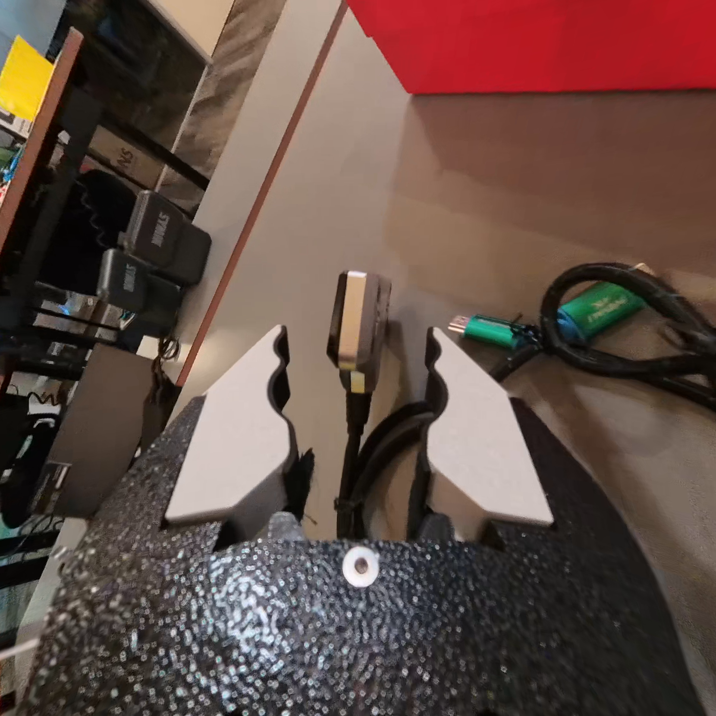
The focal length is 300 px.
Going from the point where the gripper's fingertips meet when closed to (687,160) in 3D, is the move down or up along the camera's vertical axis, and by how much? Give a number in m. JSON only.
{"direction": "up", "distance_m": 0.075}

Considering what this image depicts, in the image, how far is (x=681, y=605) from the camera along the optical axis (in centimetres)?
10.9

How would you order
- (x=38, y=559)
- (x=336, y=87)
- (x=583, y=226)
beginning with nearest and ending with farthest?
(x=583, y=226), (x=336, y=87), (x=38, y=559)

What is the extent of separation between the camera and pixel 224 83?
2.610 m

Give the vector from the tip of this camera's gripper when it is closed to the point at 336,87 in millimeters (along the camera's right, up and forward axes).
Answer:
(-22, 269, 163)

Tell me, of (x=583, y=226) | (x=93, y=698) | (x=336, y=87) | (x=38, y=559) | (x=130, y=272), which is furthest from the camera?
(x=38, y=559)

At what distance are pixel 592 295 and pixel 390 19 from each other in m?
0.207

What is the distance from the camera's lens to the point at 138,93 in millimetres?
2750

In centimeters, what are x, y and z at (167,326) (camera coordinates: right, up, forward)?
(-25.2, 4.2, 39.9)

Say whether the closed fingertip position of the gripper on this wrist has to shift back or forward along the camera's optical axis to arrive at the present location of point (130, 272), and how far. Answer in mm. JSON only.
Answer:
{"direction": "forward", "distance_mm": 208}

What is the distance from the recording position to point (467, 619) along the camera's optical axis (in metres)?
0.044

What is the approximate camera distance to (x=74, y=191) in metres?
1.164

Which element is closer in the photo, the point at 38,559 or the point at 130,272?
the point at 130,272

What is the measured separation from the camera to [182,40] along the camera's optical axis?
2.796 meters

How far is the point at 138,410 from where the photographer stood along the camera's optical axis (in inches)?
16.74

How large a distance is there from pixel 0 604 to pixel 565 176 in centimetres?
461.3

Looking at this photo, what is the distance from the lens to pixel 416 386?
188 millimetres

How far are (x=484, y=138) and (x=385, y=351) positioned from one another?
0.157 meters

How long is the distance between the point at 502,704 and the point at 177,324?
46.1 cm

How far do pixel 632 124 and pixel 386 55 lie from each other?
16.8 centimetres

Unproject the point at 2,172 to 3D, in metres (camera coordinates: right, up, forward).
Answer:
(-1.429, 0.746, 1.206)

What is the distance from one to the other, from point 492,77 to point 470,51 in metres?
0.021

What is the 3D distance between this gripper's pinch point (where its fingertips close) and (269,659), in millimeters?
126

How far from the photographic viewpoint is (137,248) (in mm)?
323

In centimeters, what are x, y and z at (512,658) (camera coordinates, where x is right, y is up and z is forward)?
(2.1, -4.1, 4.1)

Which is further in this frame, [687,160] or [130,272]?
[130,272]

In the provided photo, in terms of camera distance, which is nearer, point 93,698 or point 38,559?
point 93,698
